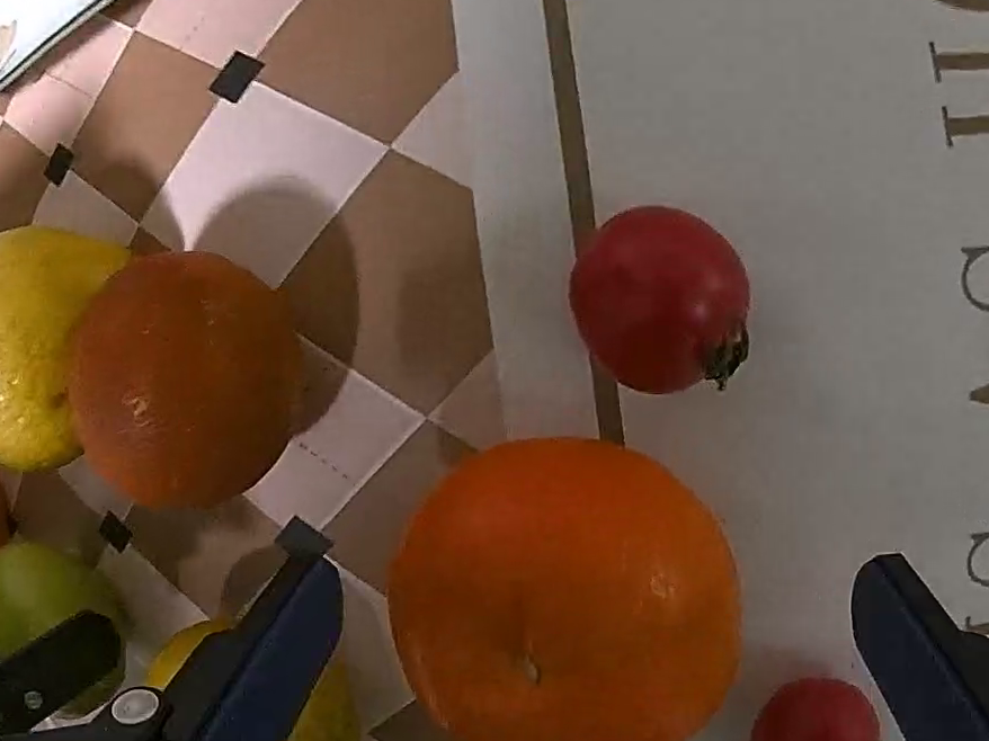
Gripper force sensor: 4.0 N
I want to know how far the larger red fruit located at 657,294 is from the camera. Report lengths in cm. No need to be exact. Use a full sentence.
From the viewpoint of this photo, the larger red fruit located at 657,294 is 11 cm away.
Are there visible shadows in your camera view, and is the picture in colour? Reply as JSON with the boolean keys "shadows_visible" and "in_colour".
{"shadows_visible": true, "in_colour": true}
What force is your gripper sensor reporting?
My gripper force sensor reports 4.0 N.
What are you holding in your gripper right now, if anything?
Nothing that can be seen
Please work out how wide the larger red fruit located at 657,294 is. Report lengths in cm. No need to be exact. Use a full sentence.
For the larger red fruit located at 657,294, the width is 3 cm.
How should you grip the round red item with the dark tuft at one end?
Gently, around its sides
